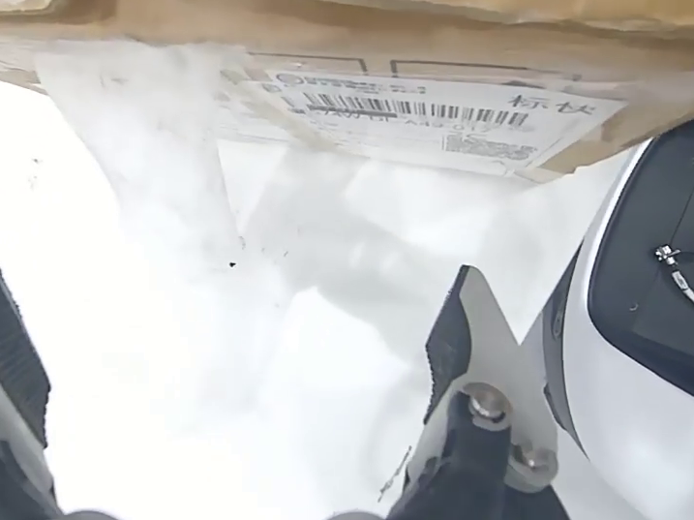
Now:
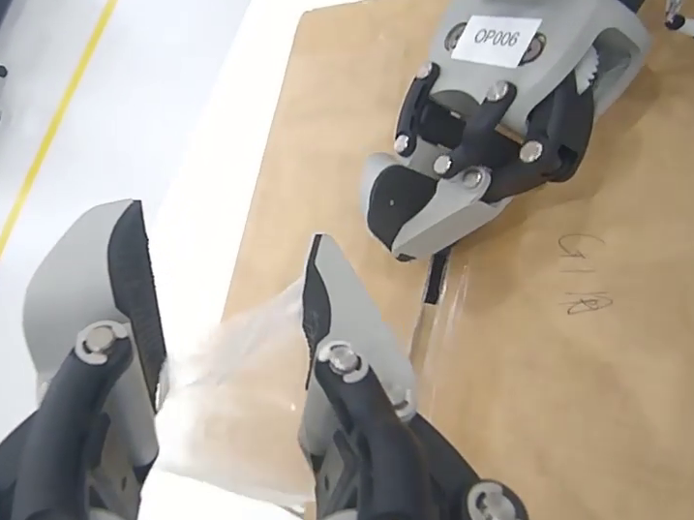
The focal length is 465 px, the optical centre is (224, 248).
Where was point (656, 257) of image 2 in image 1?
out of view
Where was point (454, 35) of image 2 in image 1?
out of view
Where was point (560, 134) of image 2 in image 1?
out of view
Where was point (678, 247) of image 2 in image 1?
out of view
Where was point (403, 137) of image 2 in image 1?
out of view
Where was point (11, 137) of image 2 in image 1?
out of view
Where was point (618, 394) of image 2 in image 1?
out of view
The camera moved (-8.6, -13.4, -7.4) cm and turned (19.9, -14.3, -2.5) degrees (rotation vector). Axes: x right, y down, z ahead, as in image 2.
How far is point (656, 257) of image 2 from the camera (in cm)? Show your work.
Match in image 1: out of view, so can't triangulate
Depth: about 17.3 cm
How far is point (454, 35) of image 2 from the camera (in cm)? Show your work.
Match in image 1: out of view, so can't triangulate
Depth: about 19.4 cm
